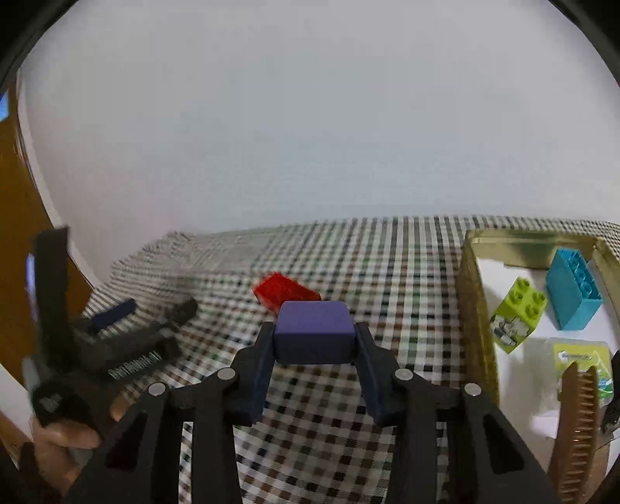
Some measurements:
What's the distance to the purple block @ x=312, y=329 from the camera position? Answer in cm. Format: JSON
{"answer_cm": 11.6}

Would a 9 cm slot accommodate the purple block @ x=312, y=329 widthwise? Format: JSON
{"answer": true}

